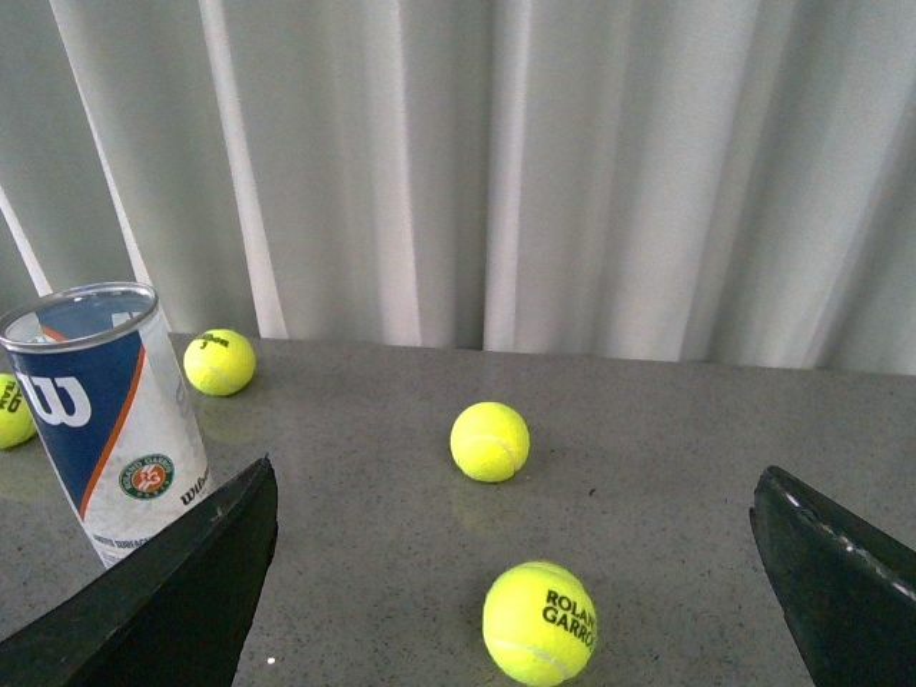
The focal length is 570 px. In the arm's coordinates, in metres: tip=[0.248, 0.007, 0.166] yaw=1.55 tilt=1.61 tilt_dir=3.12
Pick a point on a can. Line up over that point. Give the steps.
Can: pixel (108, 415)
Where the gripper would land: below the picture
Error right in the picture: about -0.191 m
Error up in the picture: about 0.160 m
Picture right, in the arm's axes = (cos(yaw), sin(yaw)) = (cos(1.55), sin(1.55)) = (0.021, 1.000)
Picture up, in the arm's axes = (-sin(yaw), cos(yaw)) = (-1.000, 0.021)
Move = error right * picture right + error up * picture up = -0.191 * (0.021, 1.000) + 0.160 * (-1.000, 0.021) = (-0.164, -0.188) m
Goal = tip + move = (0.248, 0.007) + (-0.164, -0.188) = (0.084, -0.181) m
Distance to move = sqrt((-0.164)^2 + (-0.188)^2) = 0.249 m
Lined up before moving (within 0.02 m)? 0.249 >= 0.02, so no
